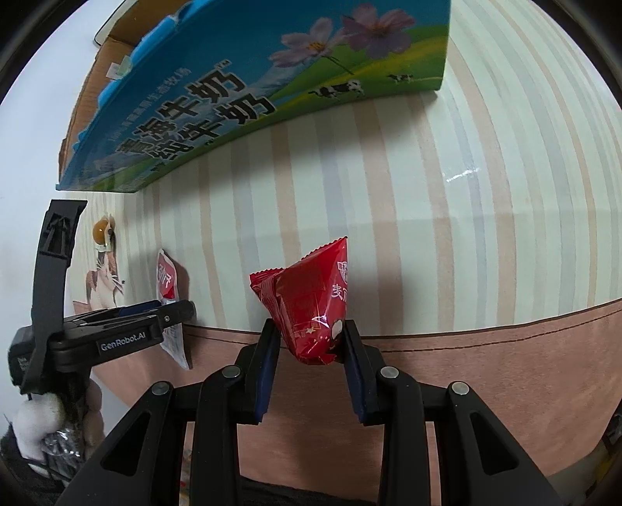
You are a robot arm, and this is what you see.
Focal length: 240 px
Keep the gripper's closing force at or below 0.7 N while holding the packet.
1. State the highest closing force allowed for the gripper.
The highest closing force allowed is 0.7 N.
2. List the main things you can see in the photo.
Red packets, blue box, striped cloth, black grippers, white glove
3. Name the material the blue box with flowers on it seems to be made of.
Cardboard
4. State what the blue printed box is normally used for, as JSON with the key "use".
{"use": "holding packaged food or drink products"}
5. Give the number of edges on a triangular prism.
Nine edges
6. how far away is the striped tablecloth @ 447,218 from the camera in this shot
About 134 millimetres from the camera.
